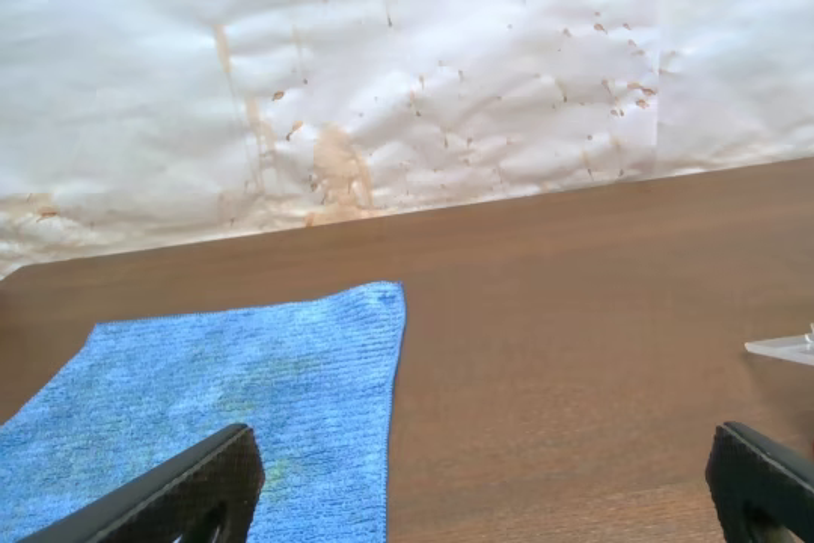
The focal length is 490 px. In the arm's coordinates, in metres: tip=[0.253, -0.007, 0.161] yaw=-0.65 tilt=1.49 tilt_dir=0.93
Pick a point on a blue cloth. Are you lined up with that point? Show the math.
Blue cloth: pixel (282, 368)
Going straight down, the gripper lands: below the image
Gap right in the image ≈ -0.181 m
Gap up in the image ≈ 0.214 m
Image right, in the arm's axes = (cos(yaw), sin(yaw)) = (cos(-0.65), sin(-0.65)) = (0.796, -0.605)
Image up, in the arm's axes = (-sin(yaw), cos(yaw)) = (0.605, 0.796)
Move = gap right × image right + gap up × image up = -0.181 × (0.796, -0.605) + 0.214 × (0.605, 0.796) = (-0.015, 0.280) m
New position = tip + move = (0.253, -0.007) + (-0.015, 0.280) = (0.238, 0.273) m
Length of the move = √((-0.015)² + 0.280²) = 0.280 m
Lined up (within 0.02 m)? 0.280 ≥ 0.02, so no
